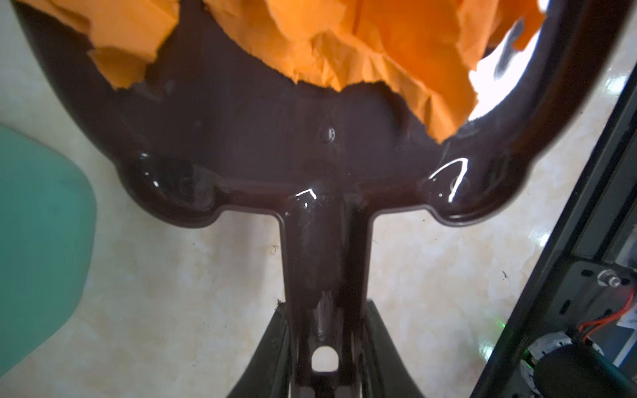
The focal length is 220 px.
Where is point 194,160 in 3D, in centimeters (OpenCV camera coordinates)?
(-4.5, -1.0, 7.9)

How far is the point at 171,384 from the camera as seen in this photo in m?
0.25

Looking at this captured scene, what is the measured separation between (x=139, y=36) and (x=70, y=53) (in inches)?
0.81

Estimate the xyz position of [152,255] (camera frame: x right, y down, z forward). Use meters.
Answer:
(-0.161, 0.058, 0.210)

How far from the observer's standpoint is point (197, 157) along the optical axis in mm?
79

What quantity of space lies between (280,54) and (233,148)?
33 millimetres

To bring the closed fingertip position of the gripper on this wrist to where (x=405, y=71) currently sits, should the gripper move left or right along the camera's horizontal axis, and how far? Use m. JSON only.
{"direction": "right", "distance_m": 0.025}

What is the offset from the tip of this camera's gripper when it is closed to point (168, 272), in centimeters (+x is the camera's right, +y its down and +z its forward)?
(-14.8, 2.4, 12.0)

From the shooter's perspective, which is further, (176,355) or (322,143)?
(176,355)

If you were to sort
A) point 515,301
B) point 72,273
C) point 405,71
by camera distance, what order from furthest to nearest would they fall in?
1. point 515,301
2. point 72,273
3. point 405,71

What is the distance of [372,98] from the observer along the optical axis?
7.4cm

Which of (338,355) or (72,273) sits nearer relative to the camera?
(338,355)

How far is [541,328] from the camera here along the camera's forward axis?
0.20m

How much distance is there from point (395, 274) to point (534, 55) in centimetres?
18.1

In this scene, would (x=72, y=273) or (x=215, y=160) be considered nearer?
(x=215, y=160)

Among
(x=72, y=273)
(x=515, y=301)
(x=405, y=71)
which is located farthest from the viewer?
(x=515, y=301)

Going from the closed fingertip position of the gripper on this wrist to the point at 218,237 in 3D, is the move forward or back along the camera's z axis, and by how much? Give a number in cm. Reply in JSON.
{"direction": "forward", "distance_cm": 11.1}

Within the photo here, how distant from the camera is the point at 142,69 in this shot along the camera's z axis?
0.237ft

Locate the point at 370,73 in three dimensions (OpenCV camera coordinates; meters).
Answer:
(0.014, -0.032, 0.064)

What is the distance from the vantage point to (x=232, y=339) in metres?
0.23

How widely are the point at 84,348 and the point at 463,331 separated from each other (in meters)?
0.40

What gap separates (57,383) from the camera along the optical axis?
0.820 ft

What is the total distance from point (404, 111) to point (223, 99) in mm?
62

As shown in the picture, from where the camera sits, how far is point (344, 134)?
0.255 feet

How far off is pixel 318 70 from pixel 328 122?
0.02 m

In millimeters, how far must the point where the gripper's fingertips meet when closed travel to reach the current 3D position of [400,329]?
176

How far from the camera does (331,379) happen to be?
0.196 feet
